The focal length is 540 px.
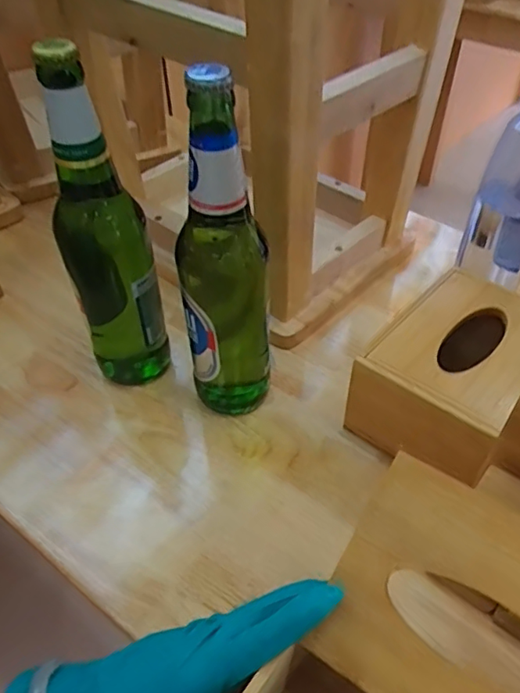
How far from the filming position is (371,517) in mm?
267

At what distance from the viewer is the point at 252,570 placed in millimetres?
378

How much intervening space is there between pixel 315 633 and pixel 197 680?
6.6 centimetres

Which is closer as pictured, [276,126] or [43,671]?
[43,671]

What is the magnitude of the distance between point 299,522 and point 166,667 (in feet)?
0.505

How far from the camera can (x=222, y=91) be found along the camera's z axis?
1.079ft

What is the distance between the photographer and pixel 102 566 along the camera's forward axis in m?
0.387

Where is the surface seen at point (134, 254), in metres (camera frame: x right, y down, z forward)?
(-0.099, -0.071, 0.452)

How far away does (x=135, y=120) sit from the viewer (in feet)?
2.485

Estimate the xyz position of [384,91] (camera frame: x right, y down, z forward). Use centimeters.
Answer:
(10.8, -21.6, 49.1)

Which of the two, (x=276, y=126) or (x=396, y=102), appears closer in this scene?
(x=276, y=126)

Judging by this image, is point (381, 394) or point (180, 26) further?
point (180, 26)

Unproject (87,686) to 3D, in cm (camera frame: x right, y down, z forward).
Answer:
(-9.7, 19.2, 29.0)

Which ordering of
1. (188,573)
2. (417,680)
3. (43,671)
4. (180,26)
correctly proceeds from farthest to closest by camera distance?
(180,26)
(188,573)
(43,671)
(417,680)

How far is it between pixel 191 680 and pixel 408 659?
11.2 cm

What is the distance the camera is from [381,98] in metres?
0.494

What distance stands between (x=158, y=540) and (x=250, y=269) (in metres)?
0.212

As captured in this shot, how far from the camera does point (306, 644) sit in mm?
261

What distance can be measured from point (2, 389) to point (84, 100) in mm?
268

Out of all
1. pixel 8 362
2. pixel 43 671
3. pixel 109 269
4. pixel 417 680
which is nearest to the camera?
pixel 417 680

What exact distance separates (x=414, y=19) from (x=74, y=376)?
17.11 inches

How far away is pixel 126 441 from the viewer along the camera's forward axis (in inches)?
18.38

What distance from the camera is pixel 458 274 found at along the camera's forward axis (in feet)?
1.632
